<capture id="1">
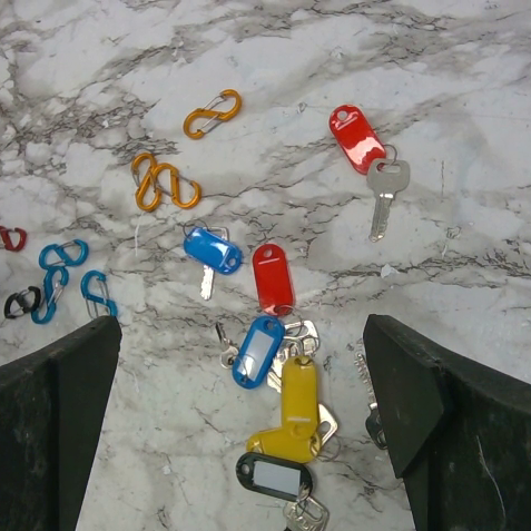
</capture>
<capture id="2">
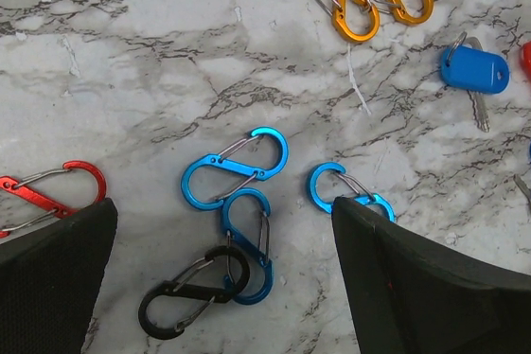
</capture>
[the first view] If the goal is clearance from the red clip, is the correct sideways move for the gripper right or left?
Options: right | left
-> right
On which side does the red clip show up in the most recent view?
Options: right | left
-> left
